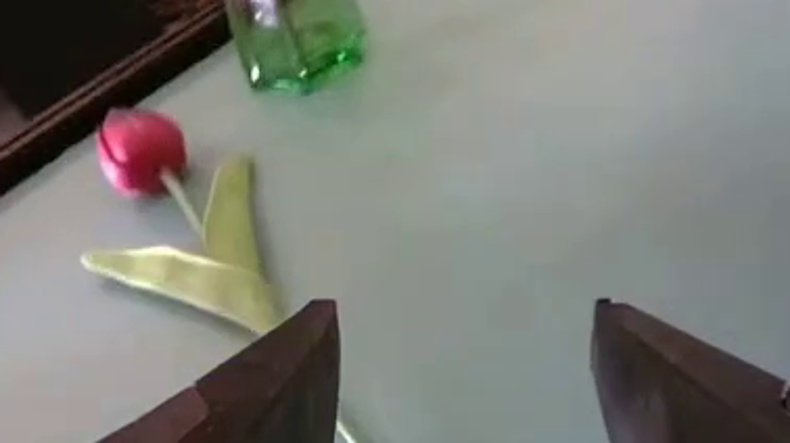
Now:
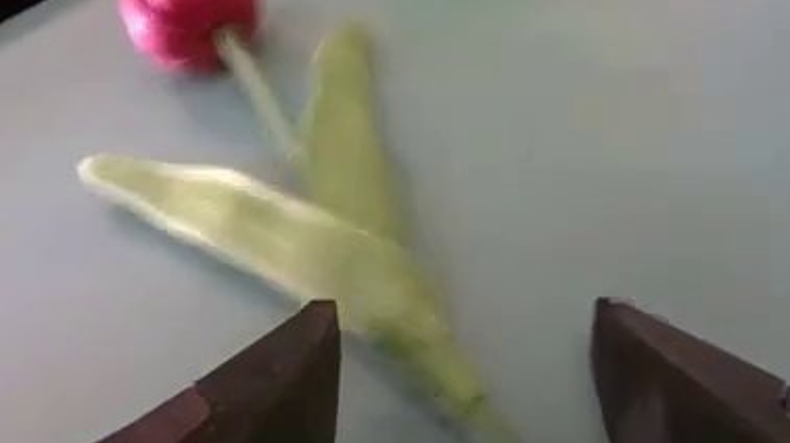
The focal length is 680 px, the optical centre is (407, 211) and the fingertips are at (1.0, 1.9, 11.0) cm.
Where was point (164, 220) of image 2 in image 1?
[129, 282]
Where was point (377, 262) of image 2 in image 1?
[246, 284]
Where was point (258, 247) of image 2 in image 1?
[183, 286]
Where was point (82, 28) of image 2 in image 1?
[74, 179]
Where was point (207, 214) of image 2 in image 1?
[155, 272]
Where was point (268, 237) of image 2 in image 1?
[186, 280]
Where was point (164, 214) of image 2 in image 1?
[131, 279]
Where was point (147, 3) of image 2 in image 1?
[115, 159]
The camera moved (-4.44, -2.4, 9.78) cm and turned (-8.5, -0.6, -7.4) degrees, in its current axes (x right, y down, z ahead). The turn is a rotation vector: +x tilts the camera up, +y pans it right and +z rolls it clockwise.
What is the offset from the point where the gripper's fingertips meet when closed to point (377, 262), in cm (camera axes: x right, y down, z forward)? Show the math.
In image 1: (246, 284)
Lens distortion: small
With the camera's turn undone = (246, 284) rotated by (8.5, 0.6, 7.4) degrees = (252, 162)
Shift in x = 252 - 377 = -125 px
Pixels from centre = 252 - 407 = -155 px
Depth = (focal length × move right - pixels from centre × move ahead) / shift = (680 × (-4.44) - (-155) × 9.78) / (-125) = (-3019.2 - (-1515.9)) / (-125) = -1503.3 / (-125) = 12.0 cm
Right of the camera = (x - centre x) × depth / focal length = (377 - 407) × 12.0 / 680 = -0.5 cm
Down from the camera = (y - centre y) × depth / focal length = (262 - 211) × 12.0 / 680 = 0.9 cm
From the fingertips = (right, down, depth) - fingertips = (-0.5, 0.9, 12.0) - (1.0, 1.9, 11.0) = (-1.5, -1.0, 1.0) cm
Would closing now pinch that exact spot? maybe
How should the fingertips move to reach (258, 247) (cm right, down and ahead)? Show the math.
In image 1: (183, 286)
Lens distortion: small
With the camera's turn undone = (183, 286) rotated by (8.5, 0.6, 7.4) degrees = (190, 156)
Shift in y = 156 - 247 = -91 px
Pixels from centre = 156 - 211 = -55 px
Depth = (focal length × move down - pixels from centre × move ahead) / shift = (680 × (-2.4) - (-55) × 9.78) / (-91) = (-1632 - (-537.9)) / (-91) = -1094.1 / (-91) = 12.0 cm
Right of the camera = (x - centre x) × depth / focal length = (258 - 407) × 12.0 / 680 = -2.6 cm
Down from the camera = (y - centre y) × depth / focal length = (247 - 211) × 12.0 / 680 = 0.6 cm
From the fingertips = (right, down, depth) - fingertips = (-2.6, 0.6, 12.0) - (1.0, 1.9, 11.0) = (-3.6, -1.3, 1.0) cm
Would closing now pinch that exact spot? maybe
